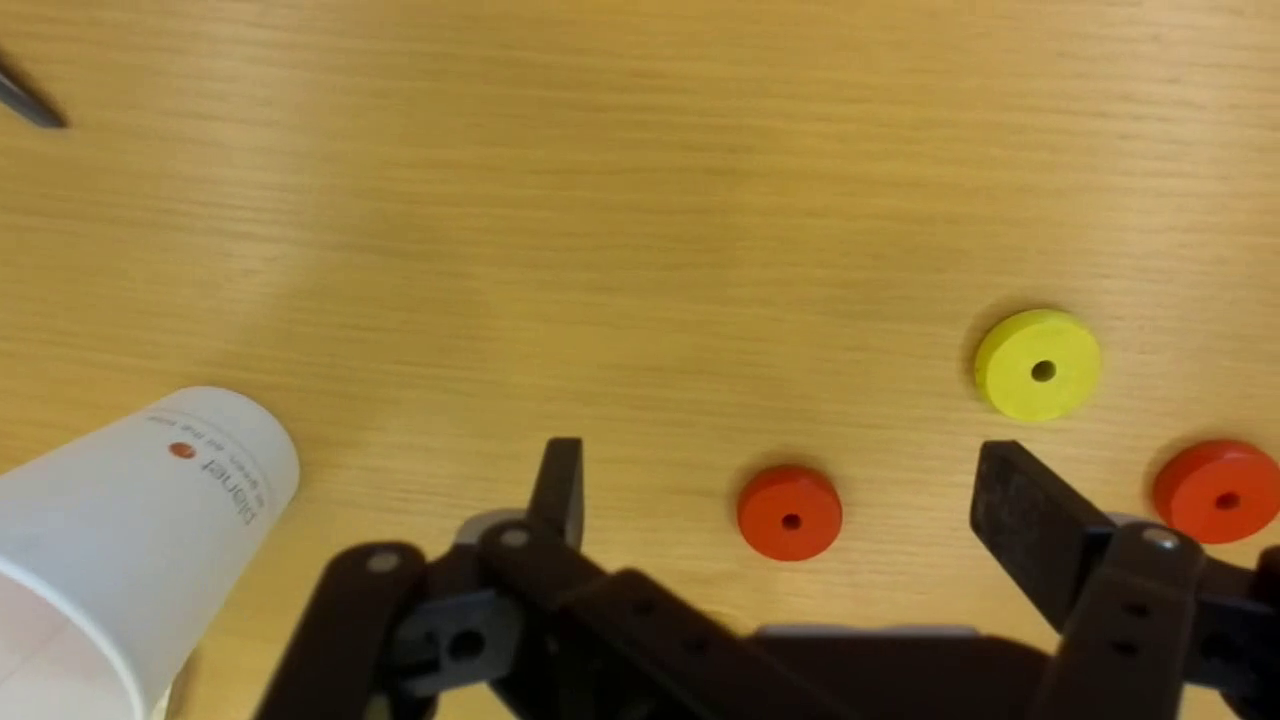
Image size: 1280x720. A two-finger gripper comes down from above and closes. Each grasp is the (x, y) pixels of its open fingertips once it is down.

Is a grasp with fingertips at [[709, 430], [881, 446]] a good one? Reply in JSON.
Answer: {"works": false, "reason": "misses"}

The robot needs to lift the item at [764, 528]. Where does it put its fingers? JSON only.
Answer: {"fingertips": [[711, 517], [868, 499]]}

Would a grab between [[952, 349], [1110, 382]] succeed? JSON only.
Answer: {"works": true}

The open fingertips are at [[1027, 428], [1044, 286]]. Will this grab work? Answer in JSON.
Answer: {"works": true}

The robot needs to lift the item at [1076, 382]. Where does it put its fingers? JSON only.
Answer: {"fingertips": [[958, 417], [1115, 298]]}

